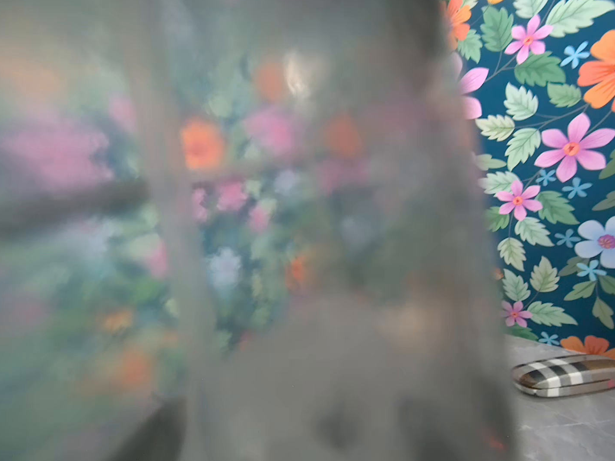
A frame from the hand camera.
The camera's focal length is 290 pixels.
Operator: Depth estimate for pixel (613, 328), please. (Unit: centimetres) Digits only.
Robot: 53.5
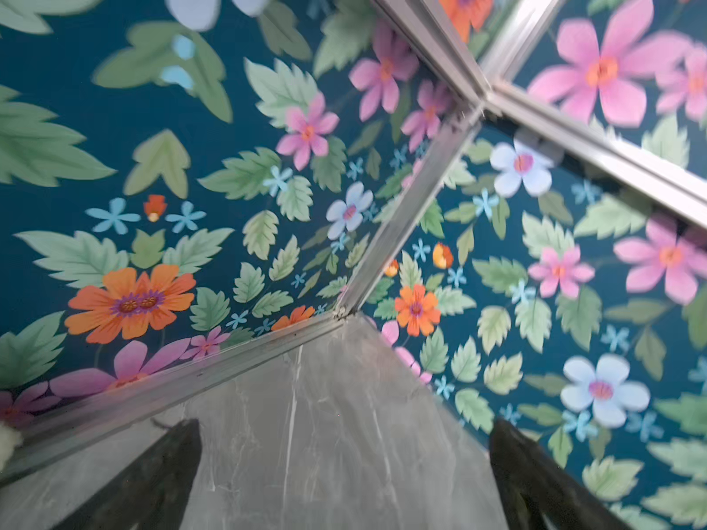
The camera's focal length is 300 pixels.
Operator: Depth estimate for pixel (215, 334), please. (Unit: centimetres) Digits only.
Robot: 38.8
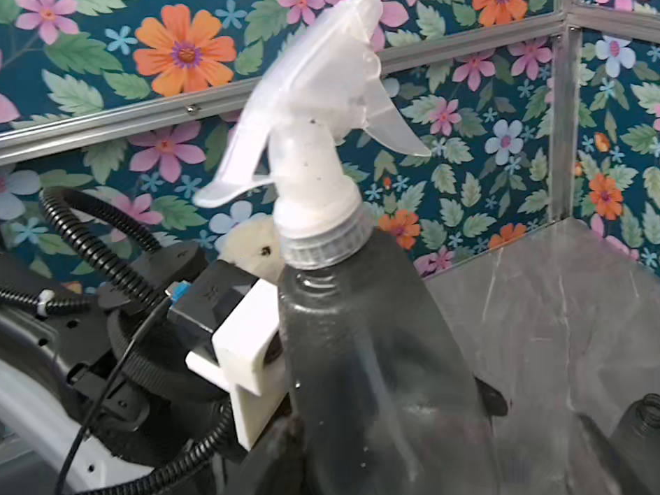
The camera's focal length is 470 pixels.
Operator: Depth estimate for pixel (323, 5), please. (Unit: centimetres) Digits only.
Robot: 64.9
